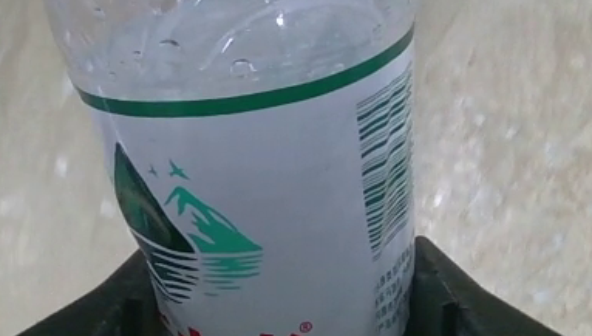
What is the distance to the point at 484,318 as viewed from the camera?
0.096 meters

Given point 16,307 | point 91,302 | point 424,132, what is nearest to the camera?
point 91,302

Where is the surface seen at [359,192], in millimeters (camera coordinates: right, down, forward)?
(9, 4, 95)

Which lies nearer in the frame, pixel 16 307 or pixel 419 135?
pixel 419 135

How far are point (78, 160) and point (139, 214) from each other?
108 millimetres

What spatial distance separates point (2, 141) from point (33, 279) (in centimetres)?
5.1

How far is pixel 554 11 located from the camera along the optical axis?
0.596 feet

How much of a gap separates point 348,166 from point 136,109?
0.029 metres

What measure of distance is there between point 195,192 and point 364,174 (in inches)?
0.92

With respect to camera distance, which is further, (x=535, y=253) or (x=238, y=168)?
(x=535, y=253)

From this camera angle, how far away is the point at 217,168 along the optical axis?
3.48 inches

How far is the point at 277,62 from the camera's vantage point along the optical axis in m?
0.084

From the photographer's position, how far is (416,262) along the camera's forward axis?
0.123 meters

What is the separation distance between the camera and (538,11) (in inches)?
7.14

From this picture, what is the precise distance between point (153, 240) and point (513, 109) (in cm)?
13.2

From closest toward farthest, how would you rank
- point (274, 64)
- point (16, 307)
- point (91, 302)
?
1. point (274, 64)
2. point (91, 302)
3. point (16, 307)

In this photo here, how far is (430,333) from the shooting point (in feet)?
0.340

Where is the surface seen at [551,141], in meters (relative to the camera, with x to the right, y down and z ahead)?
(0.078, -0.008, 0.203)

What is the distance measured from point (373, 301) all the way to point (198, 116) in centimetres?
4.2

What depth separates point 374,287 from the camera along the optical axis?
0.105 metres

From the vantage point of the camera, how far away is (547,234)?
0.221m

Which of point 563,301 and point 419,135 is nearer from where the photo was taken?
point 419,135

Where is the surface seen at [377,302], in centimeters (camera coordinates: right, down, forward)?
(1.3, 2.1, 10.6)
